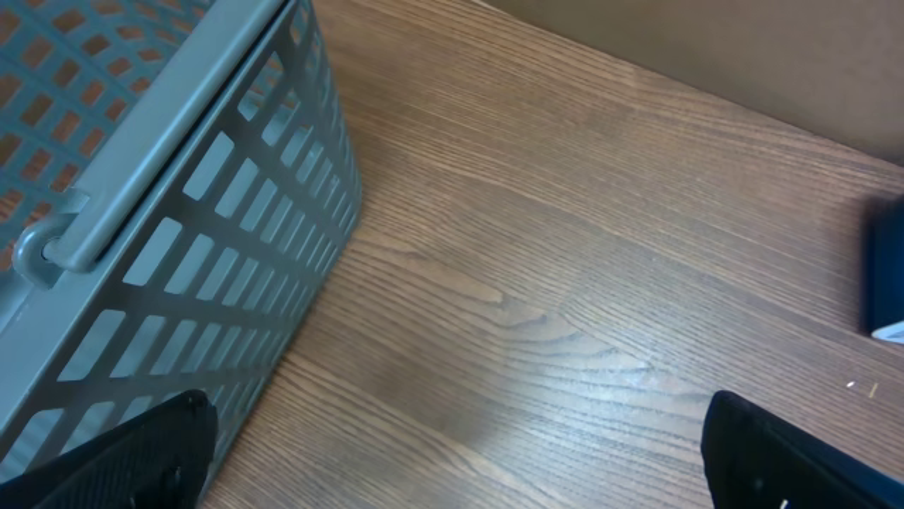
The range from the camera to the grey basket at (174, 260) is 166 mm.
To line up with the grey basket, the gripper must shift left.
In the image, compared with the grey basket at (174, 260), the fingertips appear lower.
